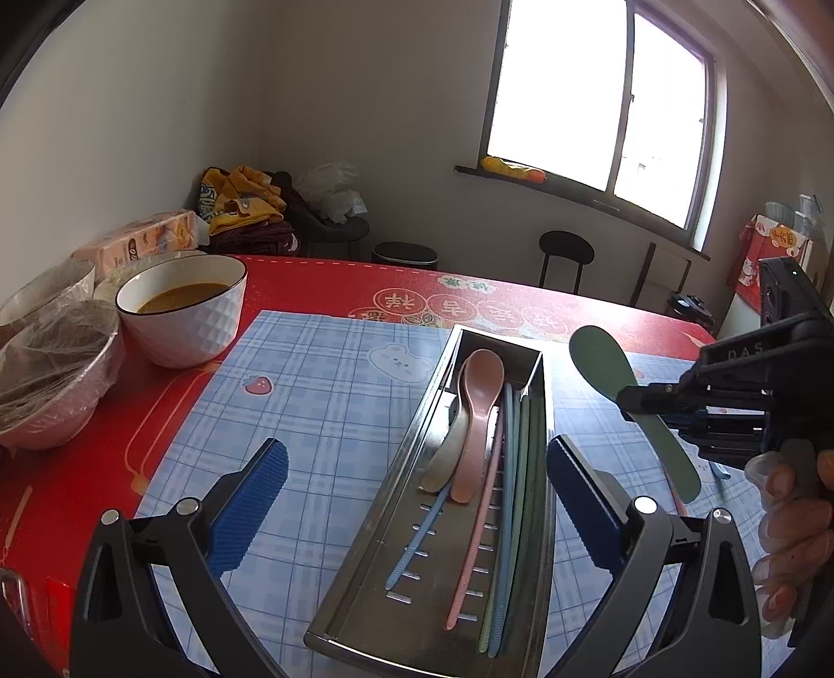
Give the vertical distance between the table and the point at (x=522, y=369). 1.7 centimeters
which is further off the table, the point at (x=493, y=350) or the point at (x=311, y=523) the point at (x=493, y=350)
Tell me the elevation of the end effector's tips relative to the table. 8.6 centimeters
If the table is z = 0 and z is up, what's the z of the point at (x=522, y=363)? 2.4 centimeters
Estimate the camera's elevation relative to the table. 18.5 centimeters
